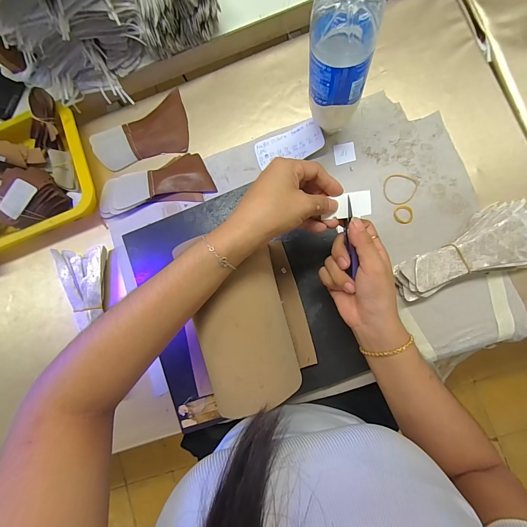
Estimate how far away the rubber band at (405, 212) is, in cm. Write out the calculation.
Endpoints: (393, 215), (413, 215)
Actual size: about 2.9 cm
Apparent size = 413 - 393 = 20 px
Focal length: about 290 px
Depth = focal length * actual size / apparent size = 290 * 2.9 / 20 = 42.0 cm
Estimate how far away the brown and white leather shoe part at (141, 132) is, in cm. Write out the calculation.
Endpoints: (97, 158), (185, 110)
Actual size: about 16.5 cm
Apparent size = sqrt((185 - 97)^2 + (158 - 110)^2) = 100 px
Depth = focal length * actual size / apparent size = 290 * 16.5 / 100 = 47.9 cm
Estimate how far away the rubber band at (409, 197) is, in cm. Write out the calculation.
Endpoints: (382, 185), (418, 185)
Actual size: about 5.2 cm
Apparent size = 418 - 382 = 36 px
Depth = focal length * actual size / apparent size = 290 * 5.2 / 36 = 41.9 cm
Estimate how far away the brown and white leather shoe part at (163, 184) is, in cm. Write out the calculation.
Endpoints: (99, 202), (210, 175)
Actual size: about 18.3 cm
Apparent size = sqrt((210 - 99)^2 + (202 - 175)^2) = 114 px
Depth = focal length * actual size / apparent size = 290 * 18.3 / 114 = 46.6 cm
